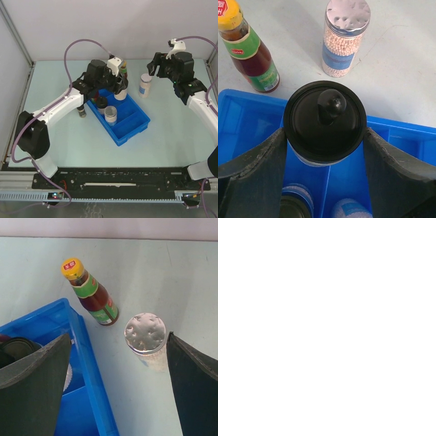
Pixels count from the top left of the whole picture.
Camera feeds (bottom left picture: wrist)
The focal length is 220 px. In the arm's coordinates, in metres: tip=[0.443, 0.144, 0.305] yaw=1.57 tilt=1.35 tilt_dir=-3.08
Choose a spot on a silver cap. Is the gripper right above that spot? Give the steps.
Silver cap: at (145, 333)
Going straight down, the gripper lands at: (160, 390)
Error right in the picture ~ 0.000 m
Error up in the picture ~ 0.055 m
Picture right, in the arm's axes = (cos(yaw), sin(yaw)) = (cos(1.57), sin(1.57)) = (0.001, 1.000)
Picture up, in the arm's axes = (-sin(yaw), cos(yaw)) = (-1.000, 0.001)
Move = error right * picture right + error up * picture up = 0.000 * (0.001, 1.000) + 0.055 * (-1.000, 0.001) = (-0.055, 0.000) m
New position = tip + move = (0.443, 0.144) + (-0.055, 0.000) = (0.388, 0.144) m
Length of the move = sqrt((-0.055)**2 + 0.000**2) = 0.055 m
Lined up (within 0.02 m)? 0.055 >= 0.02, so no
